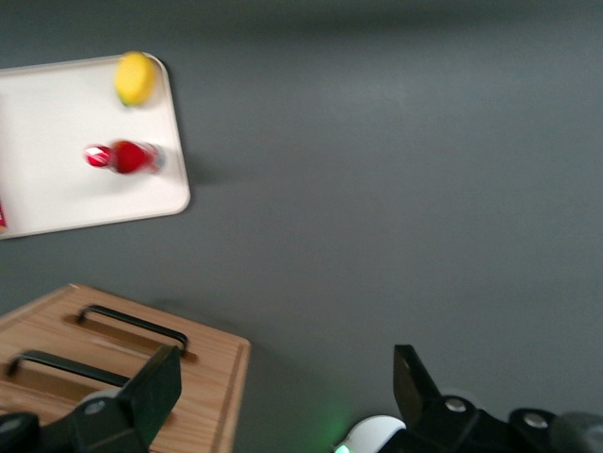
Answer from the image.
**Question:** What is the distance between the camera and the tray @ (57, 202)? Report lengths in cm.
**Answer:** 62.3 cm

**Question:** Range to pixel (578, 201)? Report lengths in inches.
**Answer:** 27.4 in

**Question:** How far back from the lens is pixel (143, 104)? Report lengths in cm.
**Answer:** 60.8 cm

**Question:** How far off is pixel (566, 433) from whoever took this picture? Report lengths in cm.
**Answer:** 8.3 cm

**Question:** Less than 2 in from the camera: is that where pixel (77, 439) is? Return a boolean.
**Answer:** false

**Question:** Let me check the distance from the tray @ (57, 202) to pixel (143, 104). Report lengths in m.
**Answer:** 0.228 m

